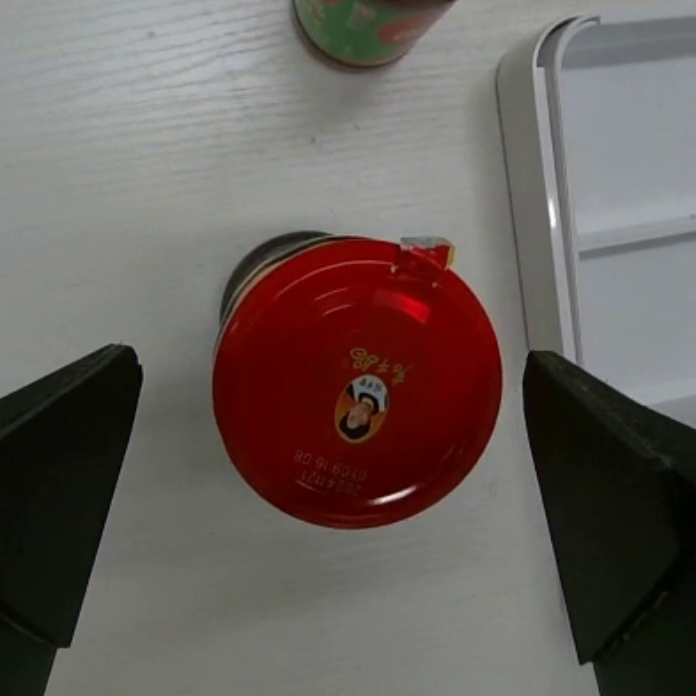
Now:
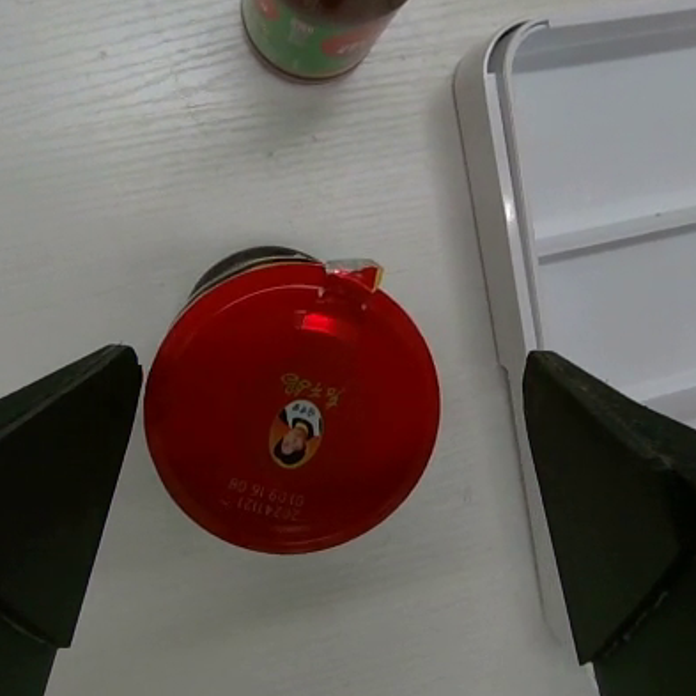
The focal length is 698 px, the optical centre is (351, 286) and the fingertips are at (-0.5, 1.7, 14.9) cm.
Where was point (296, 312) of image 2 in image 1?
[366, 288]
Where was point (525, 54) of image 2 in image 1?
[574, 49]
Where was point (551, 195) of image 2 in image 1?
[593, 192]
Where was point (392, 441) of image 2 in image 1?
[455, 418]
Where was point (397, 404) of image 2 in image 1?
[462, 381]
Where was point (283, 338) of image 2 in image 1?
[352, 314]
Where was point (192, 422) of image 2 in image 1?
[260, 395]
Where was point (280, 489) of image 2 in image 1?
[344, 463]
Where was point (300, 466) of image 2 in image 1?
[364, 440]
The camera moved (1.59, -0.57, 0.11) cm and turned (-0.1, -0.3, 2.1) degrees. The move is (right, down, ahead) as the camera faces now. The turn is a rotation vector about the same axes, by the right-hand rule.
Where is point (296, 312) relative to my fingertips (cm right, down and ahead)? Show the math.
Same point in image 1: (366, 288)
Lens distortion: small
With the camera's turn undone = (366, 288) rotated by (0.1, 0.3, -2.1) degrees = (370, 286)
Disparity in x = 370 - 296 = 74 px
Pixels from centre = 370 - 351 = 19 px
Depth = (focal length * move right - pixels from centre * move ahead) / disparity = (698 * 1.59 - 19 * 0.11) / 74 = (1109.82 - 2.09) / 74 = 1107.73 / 74 = 15.0 cm
Right of the camera = (x - centre x) * depth / focal length = (296 - 351) * 15.0 / 698 = -1.2 cm
Down from the camera = (y - centre y) * depth / focal length = (312 - 286) * 15.0 / 698 = 0.6 cm
From the fingertips = (right, down, depth) - fingertips = (-1.2, 0.6, 15.0) - (-0.5, 1.7, 14.9) = (-0.7, -1.1, 0.1) cm
Between the fingers? maybe
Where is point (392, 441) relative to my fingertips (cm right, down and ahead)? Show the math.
Same point in image 1: (455, 418)
Lens distortion: small
With the camera's turn undone = (455, 418) rotated by (0.1, 0.3, -2.1) degrees = (463, 413)
Disparity in x = 463 - 392 = 71 px
Pixels from centre = 463 - 351 = 112 px
Depth = (focal length * move right - pixels from centre * move ahead) / disparity = (698 * 1.59 - 112 * 0.11) / 71 = (1109.82 - 12.32) / 71 = 1097.5 / 71 = 15.5 cm
Right of the camera = (x - centre x) * depth / focal length = (392 - 351) * 15.5 / 698 = 0.9 cm
Down from the camera = (y - centre y) * depth / focal length = (441 - 286) * 15.5 / 698 = 3.4 cm
From the fingertips = (right, down, depth) - fingertips = (0.9, 3.4, 15.5) - (-0.5, 1.7, 14.9) = (1.4, 1.7, 0.6) cm
Between the fingers? maybe
